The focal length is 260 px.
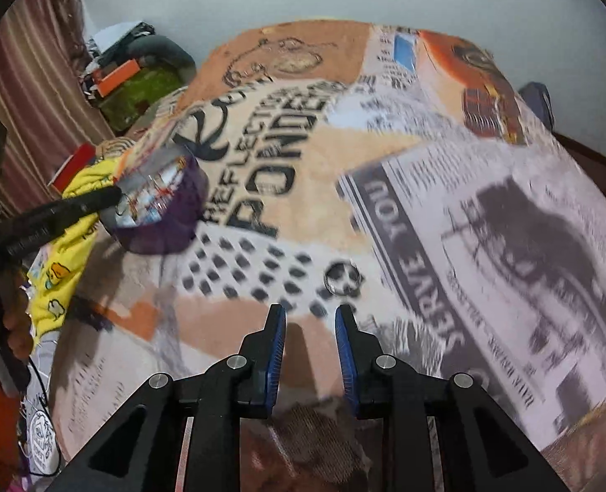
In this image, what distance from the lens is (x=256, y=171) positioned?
19.9cm

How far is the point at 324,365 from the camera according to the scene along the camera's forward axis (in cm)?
12.4

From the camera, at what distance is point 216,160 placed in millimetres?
220

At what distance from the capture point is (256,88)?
0.290 m

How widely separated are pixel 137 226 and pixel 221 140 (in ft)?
0.402

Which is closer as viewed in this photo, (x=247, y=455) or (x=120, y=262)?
(x=247, y=455)

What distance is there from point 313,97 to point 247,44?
485 mm

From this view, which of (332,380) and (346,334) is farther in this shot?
(332,380)

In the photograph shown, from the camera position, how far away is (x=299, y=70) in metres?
0.440

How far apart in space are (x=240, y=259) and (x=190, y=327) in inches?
2.20

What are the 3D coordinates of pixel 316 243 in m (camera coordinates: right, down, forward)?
(0.009, -0.001, 0.166)

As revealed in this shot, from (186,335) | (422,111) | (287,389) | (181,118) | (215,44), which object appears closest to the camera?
(287,389)

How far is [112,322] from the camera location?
143 mm

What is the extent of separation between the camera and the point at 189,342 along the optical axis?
0.453 feet

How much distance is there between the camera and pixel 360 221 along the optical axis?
0.546 feet

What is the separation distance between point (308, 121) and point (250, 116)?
0.214ft

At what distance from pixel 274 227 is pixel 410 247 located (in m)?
0.091

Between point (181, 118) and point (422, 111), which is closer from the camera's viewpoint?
point (422, 111)

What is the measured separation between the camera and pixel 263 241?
17.2 centimetres

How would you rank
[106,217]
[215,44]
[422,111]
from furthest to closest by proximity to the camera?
[215,44] > [422,111] > [106,217]

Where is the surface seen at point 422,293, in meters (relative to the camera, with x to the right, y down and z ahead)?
(0.070, 0.028, 0.138)

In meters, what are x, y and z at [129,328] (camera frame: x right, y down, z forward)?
(-0.120, 0.057, 0.141)

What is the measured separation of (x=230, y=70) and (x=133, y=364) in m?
0.603
